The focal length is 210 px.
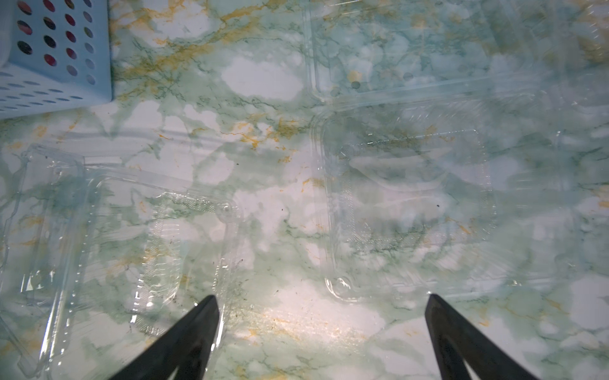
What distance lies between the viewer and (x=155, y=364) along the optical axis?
6.8 centimetres

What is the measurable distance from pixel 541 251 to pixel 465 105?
0.144m

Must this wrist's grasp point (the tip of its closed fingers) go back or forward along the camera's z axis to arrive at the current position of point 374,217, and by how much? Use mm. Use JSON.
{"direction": "forward", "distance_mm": 108}

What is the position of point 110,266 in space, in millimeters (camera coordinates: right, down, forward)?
(-212, 77, 219)

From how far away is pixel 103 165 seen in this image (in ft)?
0.736

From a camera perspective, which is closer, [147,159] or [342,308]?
[342,308]

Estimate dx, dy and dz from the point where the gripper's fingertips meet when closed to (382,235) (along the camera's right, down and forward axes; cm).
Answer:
(6.2, -0.7, 10.7)

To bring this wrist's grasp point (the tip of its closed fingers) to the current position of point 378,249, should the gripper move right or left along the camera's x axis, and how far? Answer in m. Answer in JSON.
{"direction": "right", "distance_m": 0.058}

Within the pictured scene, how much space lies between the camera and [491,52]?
8.05 inches

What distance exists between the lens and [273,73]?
8.54 inches

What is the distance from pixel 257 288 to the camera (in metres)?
0.207

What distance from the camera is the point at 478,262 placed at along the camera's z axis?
0.196 metres

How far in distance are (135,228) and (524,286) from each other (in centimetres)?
37.9

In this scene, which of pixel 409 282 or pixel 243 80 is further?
pixel 243 80

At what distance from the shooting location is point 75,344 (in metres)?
0.217

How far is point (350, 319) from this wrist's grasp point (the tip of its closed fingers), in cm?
12.8

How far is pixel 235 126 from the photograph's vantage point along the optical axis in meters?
0.217

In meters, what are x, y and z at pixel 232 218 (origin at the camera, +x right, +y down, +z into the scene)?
(-0.083, 0.030, 0.212)

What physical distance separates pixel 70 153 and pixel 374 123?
1.057ft

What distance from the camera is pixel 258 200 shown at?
0.694 ft

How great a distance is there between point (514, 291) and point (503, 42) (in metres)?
0.219

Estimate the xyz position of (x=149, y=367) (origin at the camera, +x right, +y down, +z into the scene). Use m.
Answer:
(-0.051, 0.052, 0.065)

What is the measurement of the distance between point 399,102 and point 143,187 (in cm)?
27.2

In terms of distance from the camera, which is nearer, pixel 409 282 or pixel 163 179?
pixel 409 282

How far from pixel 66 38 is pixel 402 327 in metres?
0.396
